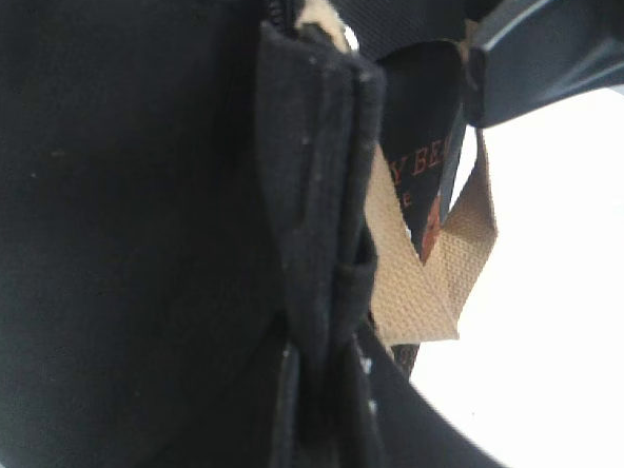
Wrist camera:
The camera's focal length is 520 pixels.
[INFO] estimated depth of the surface at (88, 386): 15.2 cm.
[INFO] lens-to-surface at (127, 318) distance: 14.5 cm.
[INFO] measured depth of the surface at (69, 237): 14.3 cm.
[INFO] the surface at (35, 394) z distance from camera: 15.5 cm.
